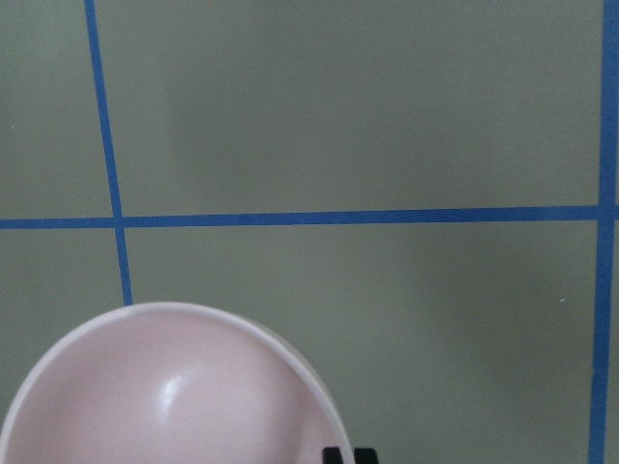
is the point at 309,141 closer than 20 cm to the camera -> no
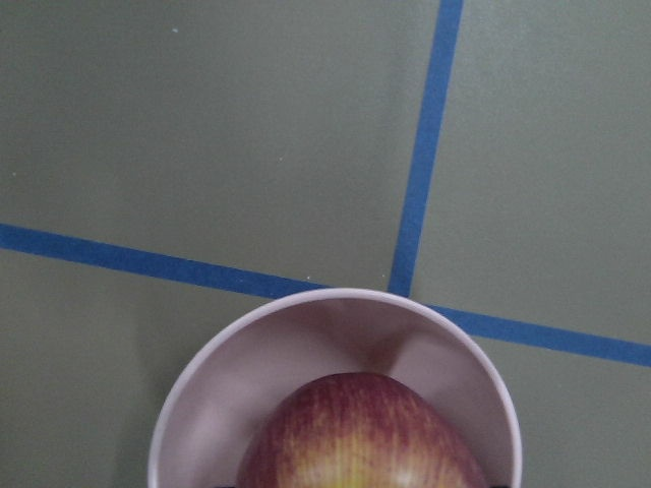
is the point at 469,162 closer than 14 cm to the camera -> no
